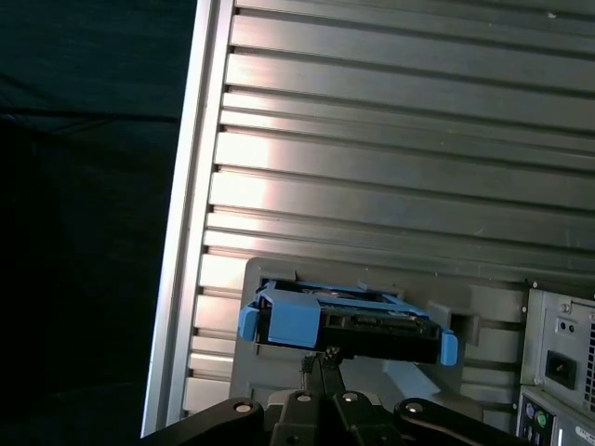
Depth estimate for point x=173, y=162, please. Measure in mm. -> ~1131 mm
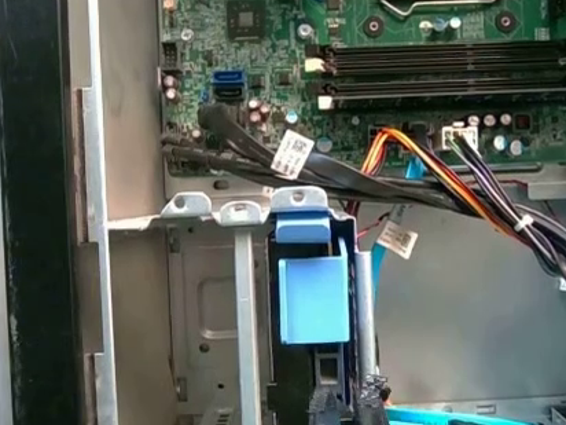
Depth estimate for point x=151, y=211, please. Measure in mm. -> ~286 mm
